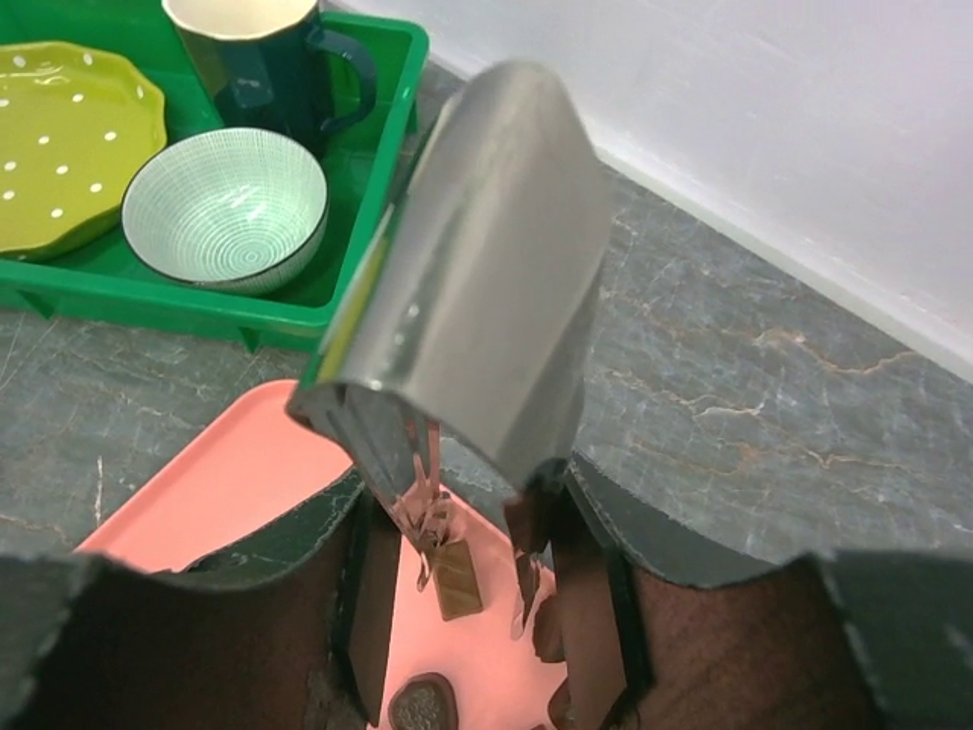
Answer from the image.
The fingertips lie closer to one of the tray located at (x=96, y=282) and the chocolate located at (x=423, y=706): the chocolate.
Distance from the fingertips to the shiny metal scoop: 7.1 cm.
